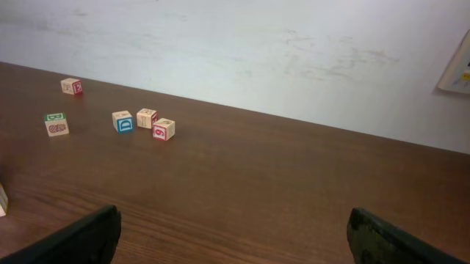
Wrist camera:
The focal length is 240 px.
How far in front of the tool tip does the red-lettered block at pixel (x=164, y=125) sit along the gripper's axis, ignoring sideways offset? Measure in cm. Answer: 33.8 cm along the approach axis.
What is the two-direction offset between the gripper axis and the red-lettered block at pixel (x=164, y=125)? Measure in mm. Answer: The in-plane displacement from the gripper axis to the red-lettered block at pixel (x=164, y=125) amounts to 131 mm left and 105 mm down.
